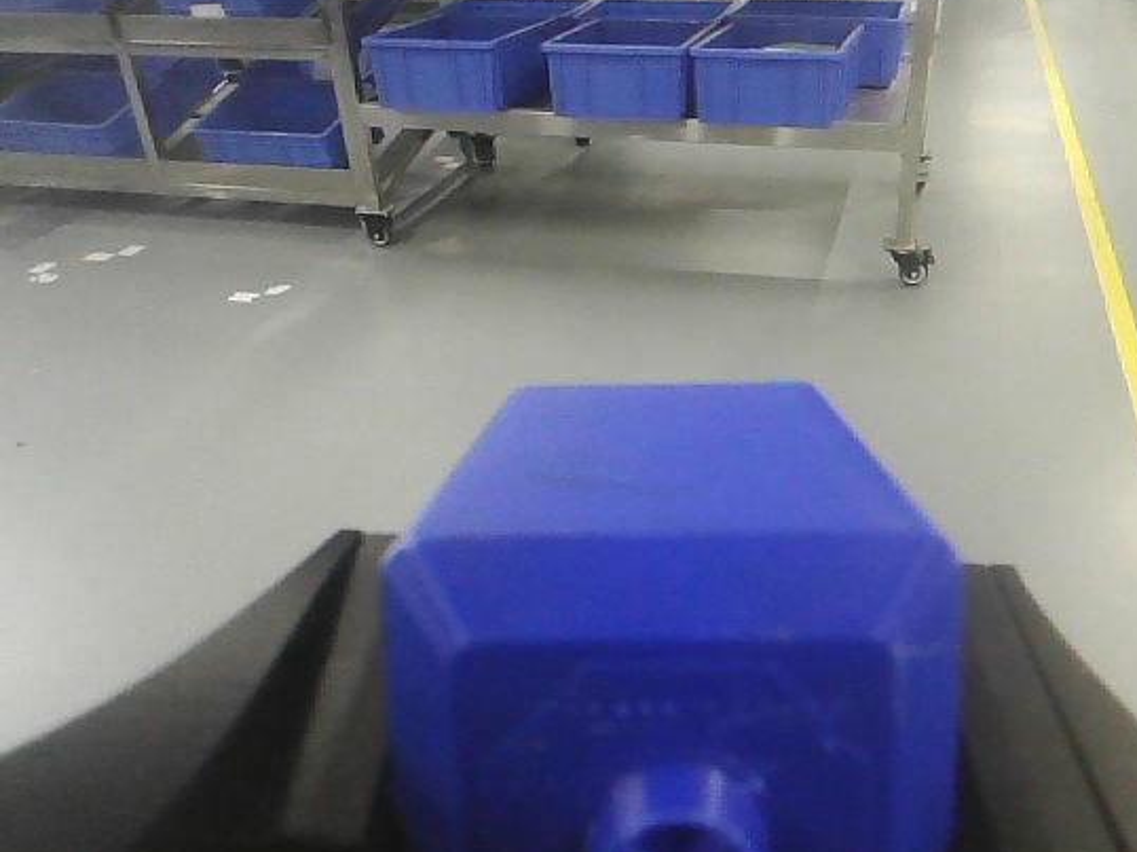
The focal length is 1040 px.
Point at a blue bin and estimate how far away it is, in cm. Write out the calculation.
Position in the image: (622, 70)
Edges: (550, 69), (687, 69)
Size in pixels = 687 − 550 = 137 px
True size ≈ 33.1 cm
Depth = focal length × true size ÷ size in pixels = 1040 × 33.1 ÷ 137 = 251.3 cm
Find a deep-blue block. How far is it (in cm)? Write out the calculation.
Position in the image: (673, 609)
Edges: (392, 665), (958, 665)
Size in pixels = 958 − 392 = 566 px
True size ≈ 4.2 cm
Depth = focal length × true size ÷ size in pixels = 1040 × 4.2 ÷ 566 = 7.7 cm
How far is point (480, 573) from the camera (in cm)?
7.7
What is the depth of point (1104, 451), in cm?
188.6
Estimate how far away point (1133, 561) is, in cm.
162.4
